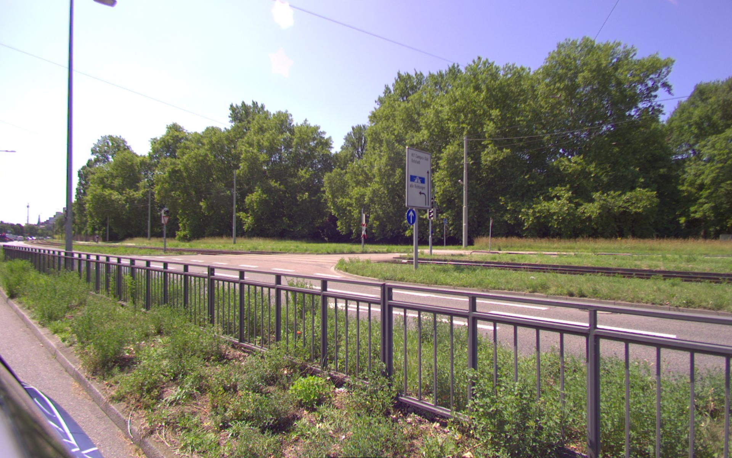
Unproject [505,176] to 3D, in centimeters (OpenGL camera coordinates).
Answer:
(1626, 552, -4258)

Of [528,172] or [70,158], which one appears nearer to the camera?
[70,158]

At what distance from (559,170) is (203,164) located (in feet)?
178

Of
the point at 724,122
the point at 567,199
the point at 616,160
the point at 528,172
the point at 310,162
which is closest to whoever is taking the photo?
the point at 567,199

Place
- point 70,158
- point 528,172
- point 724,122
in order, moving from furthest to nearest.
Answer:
point 724,122
point 528,172
point 70,158

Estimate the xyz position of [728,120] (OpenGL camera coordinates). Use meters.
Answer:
(50.45, 14.26, -52.10)

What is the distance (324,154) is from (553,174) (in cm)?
4059

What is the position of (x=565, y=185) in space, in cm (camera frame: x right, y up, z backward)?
(2135, 425, -3962)

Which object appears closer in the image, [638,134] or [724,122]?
[638,134]

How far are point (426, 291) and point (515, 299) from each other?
101 inches

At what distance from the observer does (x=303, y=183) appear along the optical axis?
210 ft

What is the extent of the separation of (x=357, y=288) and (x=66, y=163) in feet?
30.8

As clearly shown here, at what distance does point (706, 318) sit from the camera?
754 centimetres

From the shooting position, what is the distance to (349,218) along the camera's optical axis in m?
54.4

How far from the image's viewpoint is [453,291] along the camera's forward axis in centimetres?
1150

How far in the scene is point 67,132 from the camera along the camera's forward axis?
11.3m

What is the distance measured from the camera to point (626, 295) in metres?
8.88

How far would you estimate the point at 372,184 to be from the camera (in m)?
55.3

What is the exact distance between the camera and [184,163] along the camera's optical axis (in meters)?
67.4

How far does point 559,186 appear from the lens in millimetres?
39374

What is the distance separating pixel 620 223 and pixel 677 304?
34.9 meters

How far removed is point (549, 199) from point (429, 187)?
3084 cm

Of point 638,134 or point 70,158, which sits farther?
point 638,134
